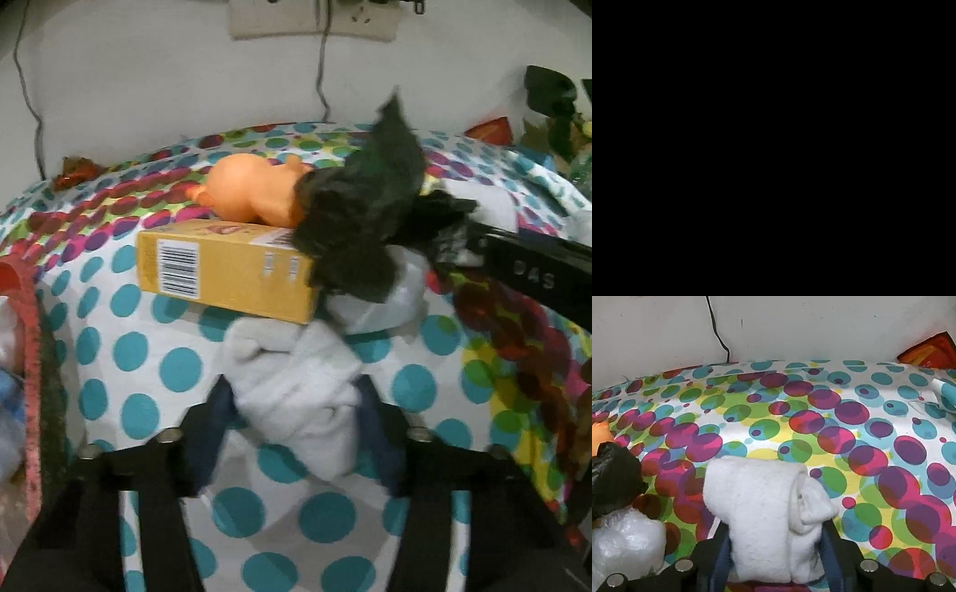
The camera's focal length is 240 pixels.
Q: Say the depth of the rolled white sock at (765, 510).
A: 0.092 m.
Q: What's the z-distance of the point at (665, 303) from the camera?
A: 0.219 m.
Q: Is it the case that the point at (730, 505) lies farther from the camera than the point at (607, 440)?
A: No.
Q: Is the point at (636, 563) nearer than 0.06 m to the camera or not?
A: No.
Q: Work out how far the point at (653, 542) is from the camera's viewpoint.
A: 0.109 m.
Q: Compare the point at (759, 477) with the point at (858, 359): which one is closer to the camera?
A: The point at (759, 477).
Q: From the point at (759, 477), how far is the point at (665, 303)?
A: 0.243 m.
